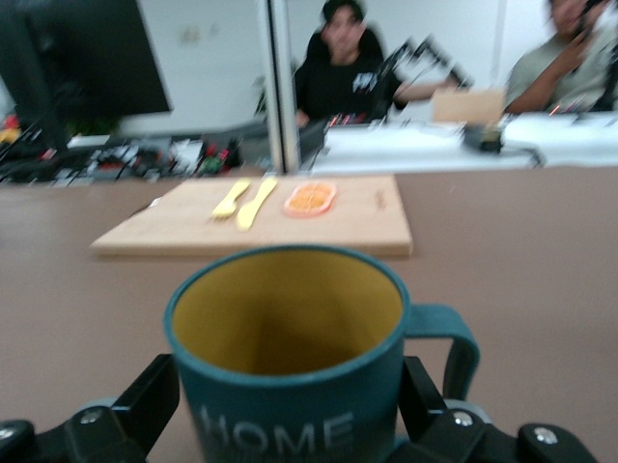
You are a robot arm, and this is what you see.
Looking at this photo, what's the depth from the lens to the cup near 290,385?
9 cm
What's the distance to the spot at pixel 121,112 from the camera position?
86 cm
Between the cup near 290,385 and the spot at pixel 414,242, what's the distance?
31 cm
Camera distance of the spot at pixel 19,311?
31 cm
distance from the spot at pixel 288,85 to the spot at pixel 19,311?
49 cm
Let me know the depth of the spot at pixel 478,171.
60 cm
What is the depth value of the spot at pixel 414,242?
38 cm
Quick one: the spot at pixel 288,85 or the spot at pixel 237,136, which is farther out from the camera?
the spot at pixel 237,136
